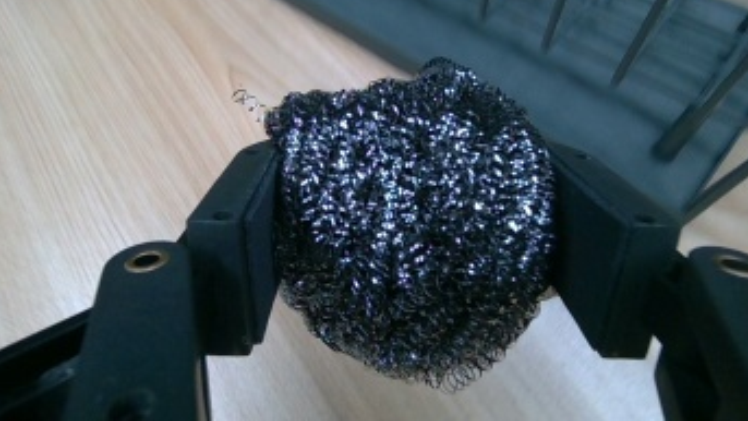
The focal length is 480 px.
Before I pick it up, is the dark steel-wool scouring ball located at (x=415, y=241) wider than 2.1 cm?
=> Yep
